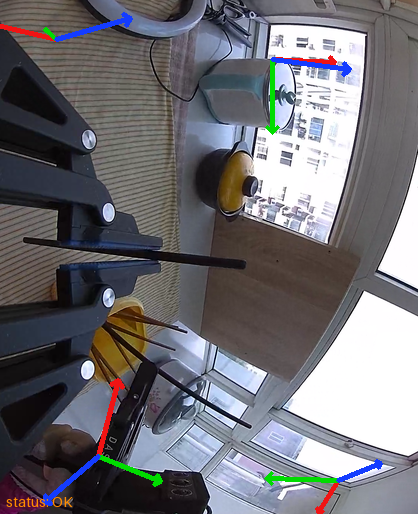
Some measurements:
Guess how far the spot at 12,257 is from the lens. The depth is 0.245 metres.
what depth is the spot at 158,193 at It's 0.435 metres away.
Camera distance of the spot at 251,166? The spot at 251,166 sits about 0.504 metres away.
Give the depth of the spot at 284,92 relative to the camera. Roughly 0.366 metres from the viewpoint.
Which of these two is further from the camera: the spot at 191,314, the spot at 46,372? The spot at 191,314 is the more distant one.
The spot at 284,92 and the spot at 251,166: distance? 0.192 metres or so.
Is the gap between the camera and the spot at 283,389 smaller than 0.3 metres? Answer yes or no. No
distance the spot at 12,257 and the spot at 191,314 Best guess: 0.597 metres.
